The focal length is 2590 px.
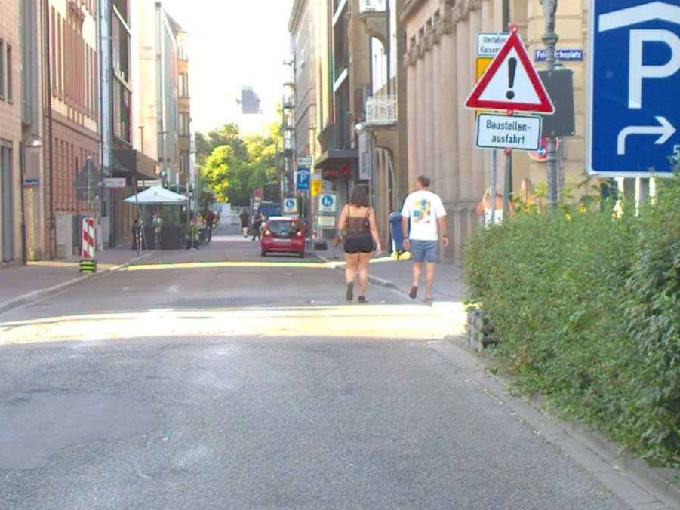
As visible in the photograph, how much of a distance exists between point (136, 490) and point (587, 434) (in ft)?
12.8

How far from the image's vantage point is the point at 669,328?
45.7ft

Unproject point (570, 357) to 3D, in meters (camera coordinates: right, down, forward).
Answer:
(1.52, 0.67, 17.08)

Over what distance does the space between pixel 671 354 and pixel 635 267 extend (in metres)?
0.87

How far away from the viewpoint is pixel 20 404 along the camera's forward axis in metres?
20.7

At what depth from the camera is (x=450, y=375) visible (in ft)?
77.2

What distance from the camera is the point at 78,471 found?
49.4 ft

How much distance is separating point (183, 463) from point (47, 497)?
6.11 feet

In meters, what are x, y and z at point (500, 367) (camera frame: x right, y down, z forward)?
(1.45, 1.00, 23.30)

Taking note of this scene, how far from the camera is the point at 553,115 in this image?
2387cm

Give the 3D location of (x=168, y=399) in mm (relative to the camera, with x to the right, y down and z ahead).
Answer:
(-1351, 1137, 20401)

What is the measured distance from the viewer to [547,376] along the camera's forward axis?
20684 millimetres

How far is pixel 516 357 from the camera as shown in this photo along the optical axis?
2278 centimetres

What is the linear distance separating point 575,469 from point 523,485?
0.93 meters

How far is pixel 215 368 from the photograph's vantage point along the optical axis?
946 inches

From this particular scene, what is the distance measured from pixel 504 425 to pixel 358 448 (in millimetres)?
2167

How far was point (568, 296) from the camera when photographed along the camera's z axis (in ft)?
56.7
